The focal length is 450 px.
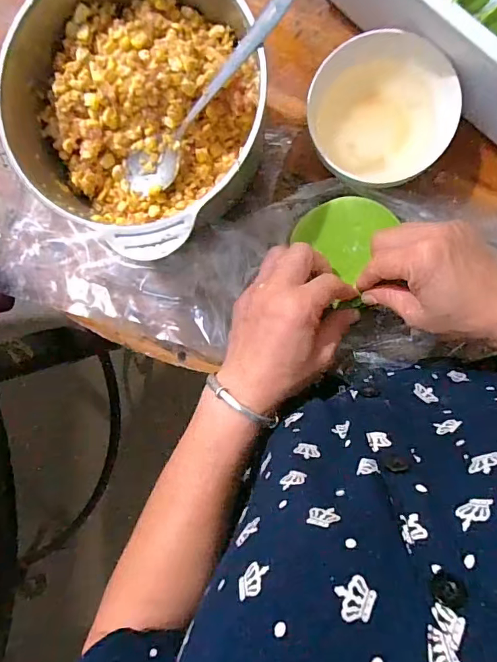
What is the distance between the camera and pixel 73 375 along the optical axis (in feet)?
3.33

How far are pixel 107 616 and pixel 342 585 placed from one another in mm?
217

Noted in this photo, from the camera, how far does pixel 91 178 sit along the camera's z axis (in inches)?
14.11

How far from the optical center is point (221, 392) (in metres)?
0.32

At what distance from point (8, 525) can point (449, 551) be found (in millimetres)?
419

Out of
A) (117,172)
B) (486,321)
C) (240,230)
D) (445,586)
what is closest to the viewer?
(445,586)

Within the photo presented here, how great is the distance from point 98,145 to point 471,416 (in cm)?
32.0

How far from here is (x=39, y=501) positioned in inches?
37.96

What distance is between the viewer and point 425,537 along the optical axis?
0.19 meters

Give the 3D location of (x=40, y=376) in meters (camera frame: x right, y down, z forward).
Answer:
(-0.440, 0.096, 0.957)

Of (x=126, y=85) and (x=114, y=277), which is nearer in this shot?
(x=126, y=85)

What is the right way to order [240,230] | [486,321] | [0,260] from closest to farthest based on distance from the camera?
1. [486,321]
2. [240,230]
3. [0,260]

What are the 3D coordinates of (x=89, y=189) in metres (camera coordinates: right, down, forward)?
(-0.129, -0.115, 0.362)

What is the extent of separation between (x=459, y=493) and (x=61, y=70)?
1.233 feet

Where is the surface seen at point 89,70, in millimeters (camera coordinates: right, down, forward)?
(-118, -193, 328)

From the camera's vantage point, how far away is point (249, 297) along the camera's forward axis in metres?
0.33

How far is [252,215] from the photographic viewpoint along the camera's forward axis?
0.41 meters

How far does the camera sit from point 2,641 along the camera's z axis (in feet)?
1.41

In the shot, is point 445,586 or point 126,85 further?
point 126,85

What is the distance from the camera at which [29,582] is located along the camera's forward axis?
933mm

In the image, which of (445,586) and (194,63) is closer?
(445,586)

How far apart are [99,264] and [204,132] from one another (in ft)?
0.53

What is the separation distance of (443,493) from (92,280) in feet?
1.12
